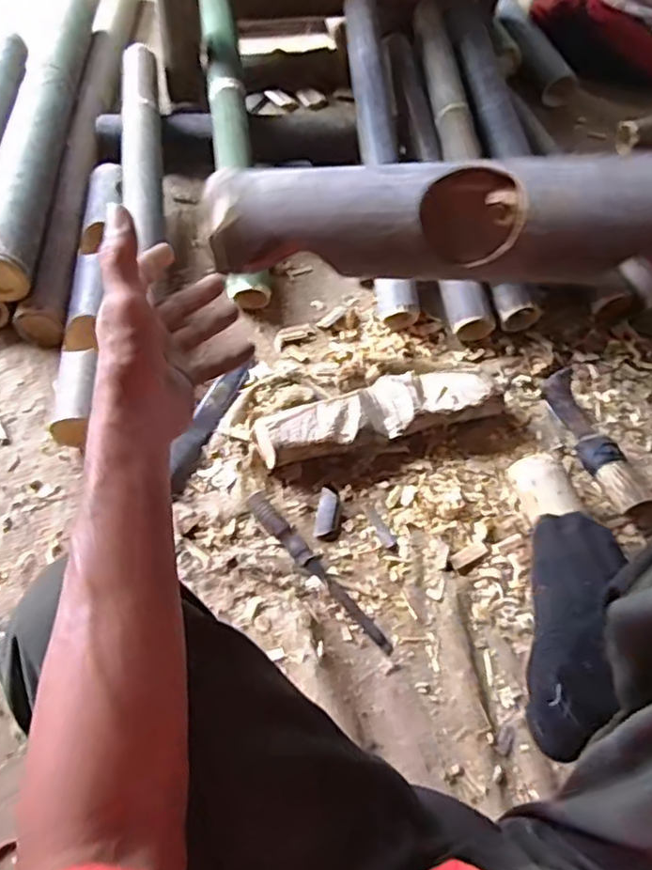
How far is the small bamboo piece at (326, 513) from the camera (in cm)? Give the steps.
Endpoints: (331, 487), (325, 541)
Actual size ≈ 6.9 cm
Size in pixels = √((331 - 325)² + (541 - 487)²) = 54 px
Focal length ≈ 630 px
Distance from the camera = focal length × actual size / size in pixels = 630 × 6.9 / 54 = 80.5 cm
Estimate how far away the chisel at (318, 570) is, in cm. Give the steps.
Endpoints: (249, 496), (392, 650)
Actual size ≈ 25.5 cm
Size in pixels = √((392 - 249)² + (650 - 496)²) = 210 px
Distance from the camera = focal length × actual size / size in pixels = 630 × 25.5 / 210 = 76.5 cm
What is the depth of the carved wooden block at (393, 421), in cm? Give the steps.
Endpoints: (256, 445), (494, 381)
Actual size ≈ 33.5 cm
Size in pixels = √((494 - 256)² + (445 - 381)²) = 246 px
Distance from the camera = focal length × actual size / size in pixels = 630 × 33.5 / 246 = 85.8 cm
